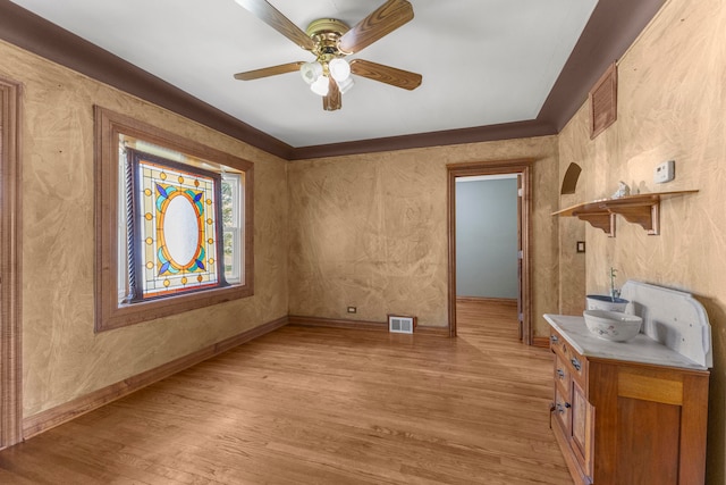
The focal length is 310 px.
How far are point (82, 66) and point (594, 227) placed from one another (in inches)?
165

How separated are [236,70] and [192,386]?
108 inches

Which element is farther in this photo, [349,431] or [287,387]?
[287,387]

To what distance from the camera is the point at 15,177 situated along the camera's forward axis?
6.43ft

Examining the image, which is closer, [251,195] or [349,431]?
[349,431]

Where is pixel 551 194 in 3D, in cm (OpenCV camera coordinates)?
(228, -58, 376)

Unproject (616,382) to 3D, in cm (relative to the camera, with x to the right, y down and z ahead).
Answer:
(113, 62, 138)

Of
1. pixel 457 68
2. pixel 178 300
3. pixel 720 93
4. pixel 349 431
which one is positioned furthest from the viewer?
pixel 178 300

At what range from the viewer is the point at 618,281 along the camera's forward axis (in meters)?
2.20

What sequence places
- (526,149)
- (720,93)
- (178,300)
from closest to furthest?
1. (720,93)
2. (178,300)
3. (526,149)

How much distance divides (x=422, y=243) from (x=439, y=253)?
265 millimetres

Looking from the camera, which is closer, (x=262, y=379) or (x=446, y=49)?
(x=446, y=49)

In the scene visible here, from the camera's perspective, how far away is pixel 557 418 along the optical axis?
1.98 meters

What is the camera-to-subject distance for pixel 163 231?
3.03m

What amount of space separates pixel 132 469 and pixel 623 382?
8.44 feet

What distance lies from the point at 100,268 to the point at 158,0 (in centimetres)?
192

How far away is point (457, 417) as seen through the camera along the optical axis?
88.0 inches

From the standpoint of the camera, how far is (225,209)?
12.7 feet

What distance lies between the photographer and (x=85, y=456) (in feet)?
6.13

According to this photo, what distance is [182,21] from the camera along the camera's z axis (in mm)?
1985

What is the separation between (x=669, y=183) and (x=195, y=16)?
9.49 feet

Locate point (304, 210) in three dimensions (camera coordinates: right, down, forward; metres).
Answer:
(-0.90, -0.49, 4.79)

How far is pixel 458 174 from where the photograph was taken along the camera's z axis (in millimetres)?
4160
